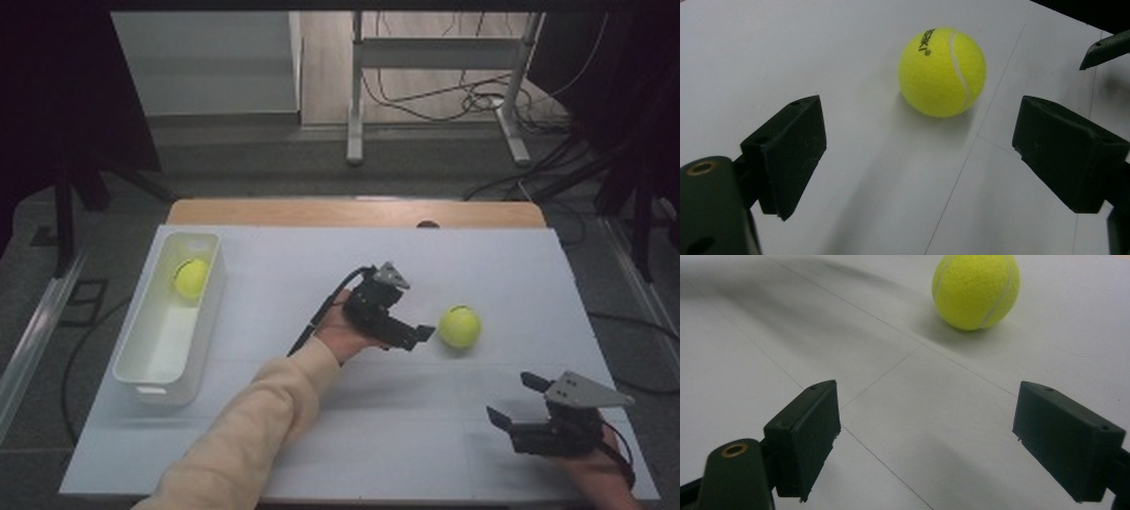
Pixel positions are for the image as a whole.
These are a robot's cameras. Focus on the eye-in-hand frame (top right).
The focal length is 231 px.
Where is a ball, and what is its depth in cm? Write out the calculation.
Location: (941, 72)
Opposite edges: (927, 115), (955, 30)
Size in the image = √((955 - 927)² + (115 - 30)²) = 89 px
Physical size ≈ 6.2 cm
Distance = focal length × physical size / size in the image = 231 × 6.2 / 89 = 16.1 cm
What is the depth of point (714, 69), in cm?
18.8
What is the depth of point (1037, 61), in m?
0.258
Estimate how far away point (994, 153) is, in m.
0.189
